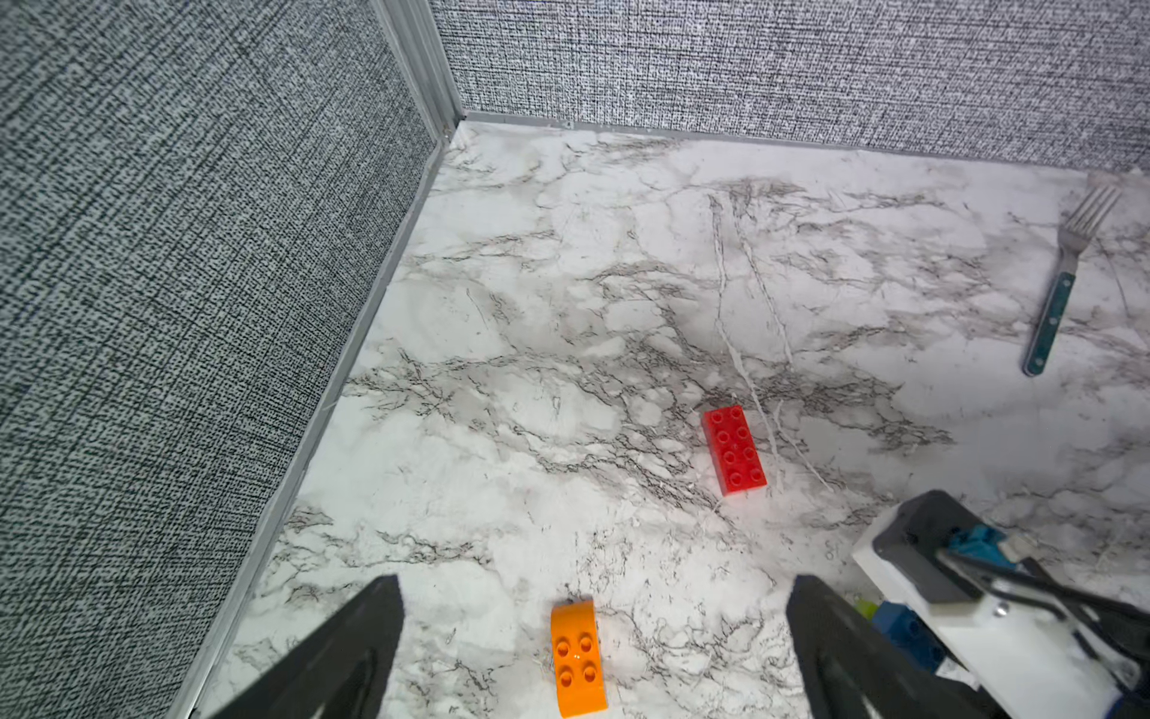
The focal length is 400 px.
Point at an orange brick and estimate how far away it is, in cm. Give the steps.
Position in the image: (581, 690)
Endpoints: (554, 662), (599, 656)
Span in pixels = √((599 − 554)² + (662 − 656)²) = 45 px
Actual span ≈ 3.1 cm
Depth = focal length × actual span / span in pixels = 400 × 3.1 / 45 = 27.6 cm
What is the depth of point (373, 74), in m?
0.445
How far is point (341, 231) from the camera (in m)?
0.433
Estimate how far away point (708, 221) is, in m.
0.427
